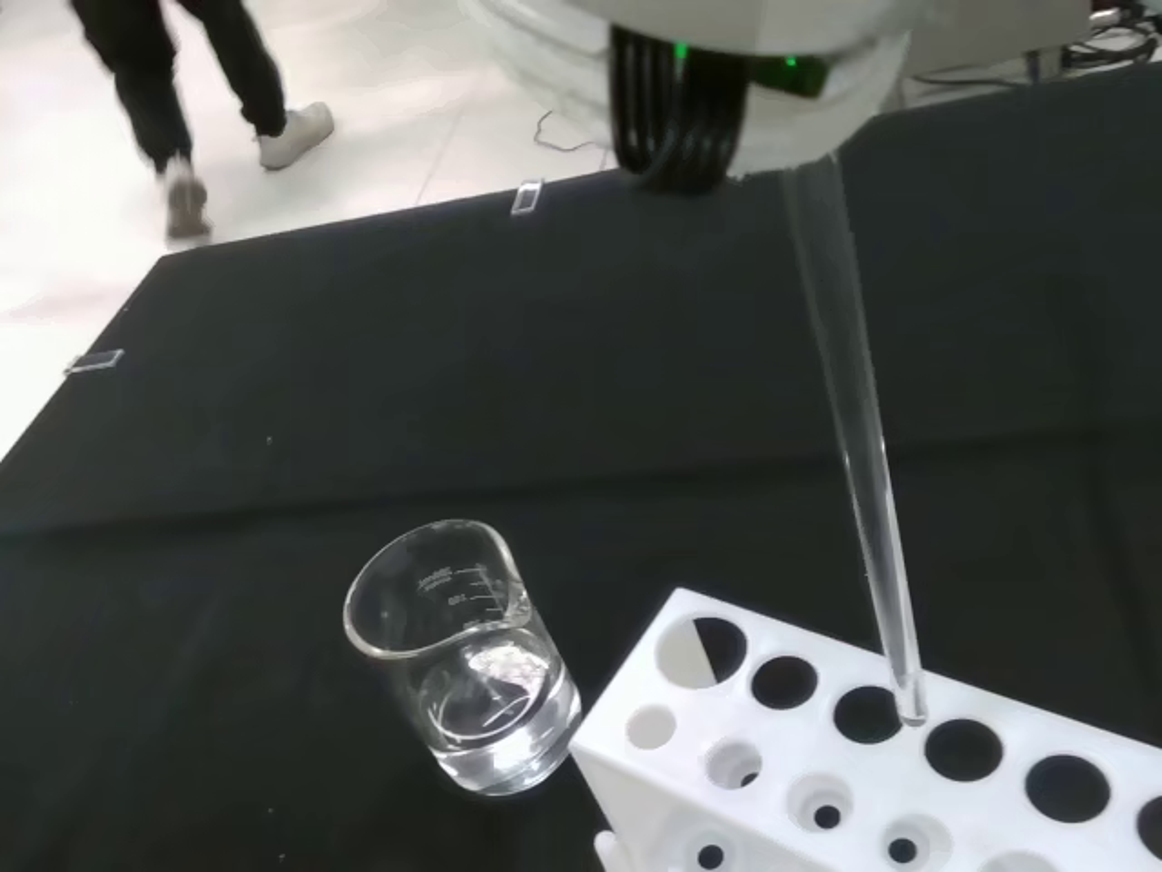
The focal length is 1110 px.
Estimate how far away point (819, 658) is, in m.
0.358
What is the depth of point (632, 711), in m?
0.362
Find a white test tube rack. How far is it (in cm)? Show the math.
Pixel: (712, 780)
Edge pixels: (578, 730), (1101, 730)
Apparent size = 1101 − 578 = 523 px
Real size ≈ 15.5 cm
Distance from the camera = focal length × real size / apparent size = 1110 × 15.5 / 523 = 32.9 cm
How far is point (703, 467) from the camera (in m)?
0.571
